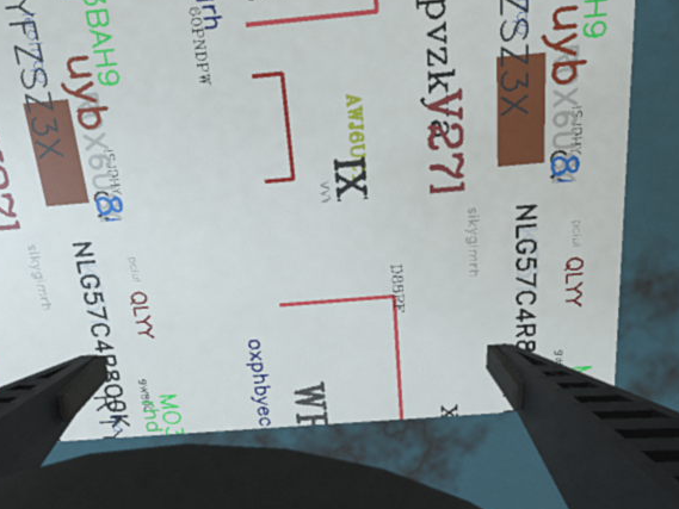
Quick one: how much further out is the point at column 117, row 395 than the point at column 56, row 36, in millimetres? No need to be exact.
=> 38 mm
If you measured from the camera, how much farther would the point at column 285, row 279 be than the point at column 526, row 352, in millimetres? No need to be exact.
=> 99 mm
Say the depth of the point at column 272, row 12. Report lengths in millimetres. No need to be exact.
=> 197 mm
What's the depth to the point at column 622, row 274, in millimetres? No need to be exact.
=> 222 mm
What's the camera depth reading for the point at column 405, row 26, in millimetres? No need to be exact.
=> 198 mm
Give me the direct distance from the point at column 285, row 279 to the point at column 622, row 274. Report lengths in millimetres. No need to be exact.
=> 146 mm
